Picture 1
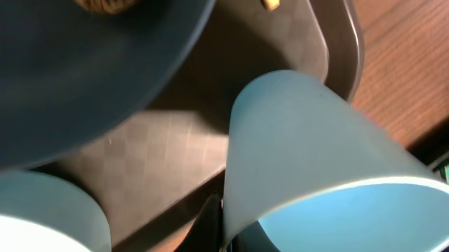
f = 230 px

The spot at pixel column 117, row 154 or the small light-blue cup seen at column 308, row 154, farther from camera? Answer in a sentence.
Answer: As for the spot at pixel column 117, row 154 and the small light-blue cup seen at column 308, row 154, the farther away is the spot at pixel column 117, row 154.
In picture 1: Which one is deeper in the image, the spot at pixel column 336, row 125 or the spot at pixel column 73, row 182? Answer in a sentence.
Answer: Of the spot at pixel column 73, row 182 and the spot at pixel column 336, row 125, the one sitting further away is the spot at pixel column 73, row 182.
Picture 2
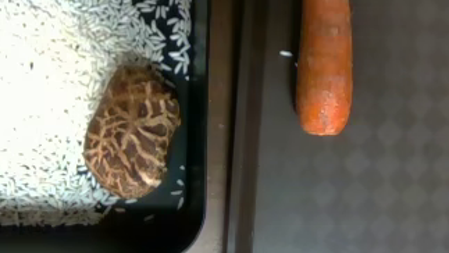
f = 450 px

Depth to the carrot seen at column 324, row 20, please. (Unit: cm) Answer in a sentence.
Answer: The distance from the camera to the carrot seen at column 324, row 20 is 22.1 cm.
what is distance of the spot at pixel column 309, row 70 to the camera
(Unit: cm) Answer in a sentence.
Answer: The spot at pixel column 309, row 70 has a depth from the camera of 22.4 cm.
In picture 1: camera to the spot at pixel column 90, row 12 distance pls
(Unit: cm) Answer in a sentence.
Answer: The spot at pixel column 90, row 12 has a depth from the camera of 10.9 cm.
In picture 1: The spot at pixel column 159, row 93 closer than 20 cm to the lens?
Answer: Yes
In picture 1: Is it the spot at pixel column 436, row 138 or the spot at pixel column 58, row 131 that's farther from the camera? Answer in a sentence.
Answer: Seen from the camera, of the spot at pixel column 436, row 138 and the spot at pixel column 58, row 131 the further one is the spot at pixel column 436, row 138.
